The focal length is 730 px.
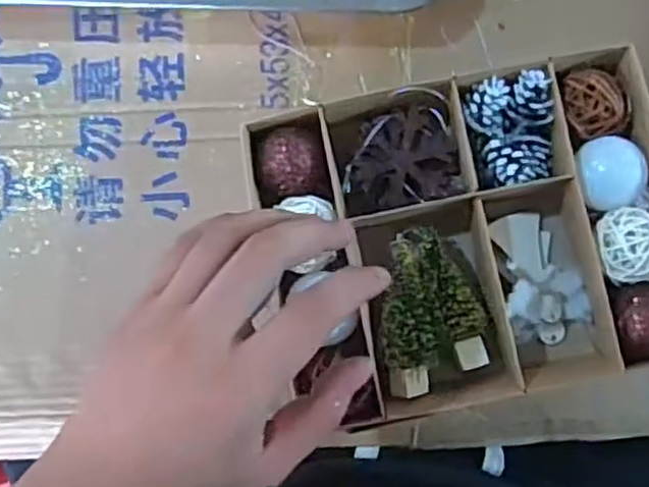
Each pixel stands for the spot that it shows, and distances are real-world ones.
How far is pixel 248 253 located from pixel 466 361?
147 millimetres

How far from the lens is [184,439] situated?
0.27m

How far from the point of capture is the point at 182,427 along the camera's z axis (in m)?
0.27

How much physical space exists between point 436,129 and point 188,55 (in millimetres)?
237

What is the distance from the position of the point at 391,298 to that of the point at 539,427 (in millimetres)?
224

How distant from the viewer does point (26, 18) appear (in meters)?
0.55

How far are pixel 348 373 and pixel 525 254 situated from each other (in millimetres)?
134

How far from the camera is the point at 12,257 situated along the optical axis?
21.06 inches

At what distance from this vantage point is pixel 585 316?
39.3 centimetres

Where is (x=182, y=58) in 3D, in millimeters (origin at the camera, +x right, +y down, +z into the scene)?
(-106, -138, 549)

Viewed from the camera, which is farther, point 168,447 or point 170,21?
point 170,21

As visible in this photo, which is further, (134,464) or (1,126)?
(1,126)

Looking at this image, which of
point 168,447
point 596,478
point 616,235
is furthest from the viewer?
point 596,478

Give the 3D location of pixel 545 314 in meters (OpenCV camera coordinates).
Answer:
(0.116, 0.037, 0.381)

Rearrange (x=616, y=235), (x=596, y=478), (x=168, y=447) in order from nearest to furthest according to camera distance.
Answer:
(x=168, y=447), (x=616, y=235), (x=596, y=478)

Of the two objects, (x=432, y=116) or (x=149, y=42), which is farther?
(x=149, y=42)

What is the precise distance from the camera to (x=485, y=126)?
0.38 metres

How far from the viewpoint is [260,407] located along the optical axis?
276 mm

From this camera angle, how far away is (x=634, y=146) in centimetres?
37.0

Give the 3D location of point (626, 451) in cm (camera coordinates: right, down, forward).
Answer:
(22.1, 15.3, 53.0)

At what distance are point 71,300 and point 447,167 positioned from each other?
294 millimetres

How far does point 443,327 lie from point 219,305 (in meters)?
0.14

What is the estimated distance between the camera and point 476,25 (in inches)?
21.28
